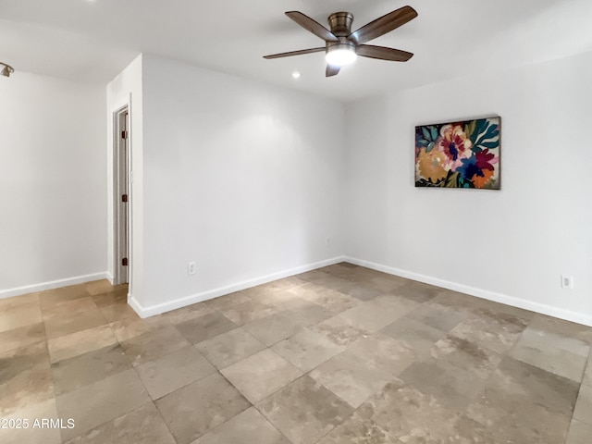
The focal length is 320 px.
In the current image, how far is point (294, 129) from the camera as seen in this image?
4379 mm

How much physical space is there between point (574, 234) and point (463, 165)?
125cm

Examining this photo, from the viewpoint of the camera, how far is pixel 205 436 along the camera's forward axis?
1716 mm

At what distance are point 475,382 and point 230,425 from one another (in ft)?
5.34

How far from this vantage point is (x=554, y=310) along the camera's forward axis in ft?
10.6

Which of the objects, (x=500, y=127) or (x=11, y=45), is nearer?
(x=11, y=45)

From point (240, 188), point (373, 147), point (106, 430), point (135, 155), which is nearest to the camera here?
point (106, 430)

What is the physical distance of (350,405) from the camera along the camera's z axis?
1.96 m

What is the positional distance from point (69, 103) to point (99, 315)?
2590 mm

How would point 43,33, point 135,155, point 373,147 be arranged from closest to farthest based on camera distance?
point 43,33
point 135,155
point 373,147

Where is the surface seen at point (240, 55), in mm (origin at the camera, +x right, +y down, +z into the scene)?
(-525, -1567, 3029)

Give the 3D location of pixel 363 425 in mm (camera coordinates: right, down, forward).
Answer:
(373, 1136, 1798)

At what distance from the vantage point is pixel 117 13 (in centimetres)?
226

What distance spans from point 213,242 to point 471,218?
3.00m

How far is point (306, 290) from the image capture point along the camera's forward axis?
12.9ft

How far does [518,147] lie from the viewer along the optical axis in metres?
3.37

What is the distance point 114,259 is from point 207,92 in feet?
7.82

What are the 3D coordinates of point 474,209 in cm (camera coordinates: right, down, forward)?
(207, -14, 374)

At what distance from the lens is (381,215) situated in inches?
186

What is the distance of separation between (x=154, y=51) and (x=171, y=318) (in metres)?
2.50

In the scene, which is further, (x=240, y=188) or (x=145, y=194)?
(x=240, y=188)

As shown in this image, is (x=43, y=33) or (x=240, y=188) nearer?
(x=43, y=33)

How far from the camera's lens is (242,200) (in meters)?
3.87
